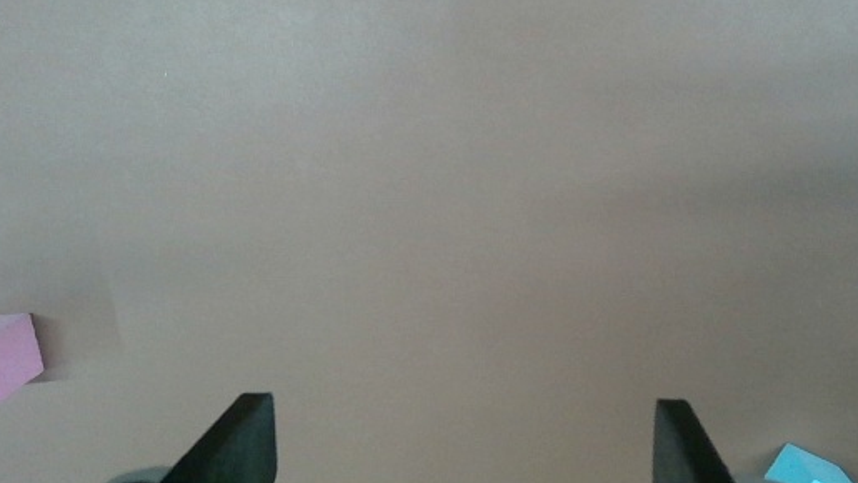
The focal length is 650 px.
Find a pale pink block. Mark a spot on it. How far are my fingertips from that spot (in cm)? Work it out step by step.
Where the fingertips would meet: pixel (466, 431), depth ~ 16.4 cm
Pale pink block: pixel (4, 345), depth ~ 56.8 cm
Ahead = object depth - fingertip depth = 56.8 - 16.4 = 40.4 cm
Right of the fingertips ~ -43.5 cm
Down from the fingertips ~ 7.8 cm
Distance = sqrt(ahead**2 + right**2 + down**2) = sqrt(40.4**2 + (-43.5)**2 + 7.8**2) = 59.9 cm
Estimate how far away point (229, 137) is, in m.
0.567
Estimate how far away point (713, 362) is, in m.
0.617
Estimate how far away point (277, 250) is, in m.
0.589
